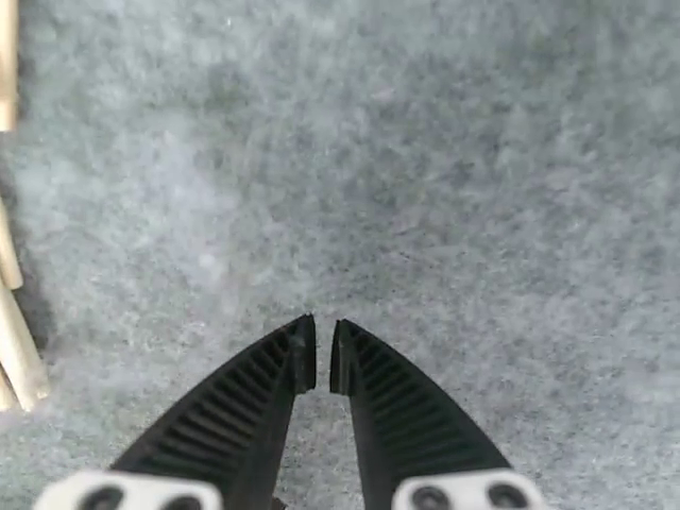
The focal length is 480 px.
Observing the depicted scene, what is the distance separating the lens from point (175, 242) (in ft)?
0.432

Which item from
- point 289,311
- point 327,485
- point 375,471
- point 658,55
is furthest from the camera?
point 327,485

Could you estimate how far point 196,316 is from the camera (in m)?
0.141

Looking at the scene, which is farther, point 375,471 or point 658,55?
point 658,55

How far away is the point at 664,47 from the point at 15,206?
16.6cm

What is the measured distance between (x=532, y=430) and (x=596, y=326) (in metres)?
0.042

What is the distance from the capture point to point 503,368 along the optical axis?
0.147 m

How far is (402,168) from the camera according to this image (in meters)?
0.122

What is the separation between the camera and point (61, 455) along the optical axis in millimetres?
167

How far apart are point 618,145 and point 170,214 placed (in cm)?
11.6

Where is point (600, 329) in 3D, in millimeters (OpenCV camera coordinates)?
(73, 22, 140)

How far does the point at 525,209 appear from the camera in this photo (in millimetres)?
126

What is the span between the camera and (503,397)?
15.1 cm

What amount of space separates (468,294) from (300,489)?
0.093 meters

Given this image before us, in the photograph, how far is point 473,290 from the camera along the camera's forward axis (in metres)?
0.136

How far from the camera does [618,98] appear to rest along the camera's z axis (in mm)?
114

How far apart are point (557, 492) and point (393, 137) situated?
137 mm

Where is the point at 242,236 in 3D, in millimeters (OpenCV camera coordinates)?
(-29, -5, 130)

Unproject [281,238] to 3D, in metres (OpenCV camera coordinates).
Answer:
(-0.019, -0.005, 0.130)

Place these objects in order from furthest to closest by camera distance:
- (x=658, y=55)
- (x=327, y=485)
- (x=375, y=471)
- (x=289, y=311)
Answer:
(x=327, y=485), (x=289, y=311), (x=658, y=55), (x=375, y=471)

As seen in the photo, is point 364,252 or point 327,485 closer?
point 364,252

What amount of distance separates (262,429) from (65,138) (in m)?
0.088

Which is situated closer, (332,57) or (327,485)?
(332,57)
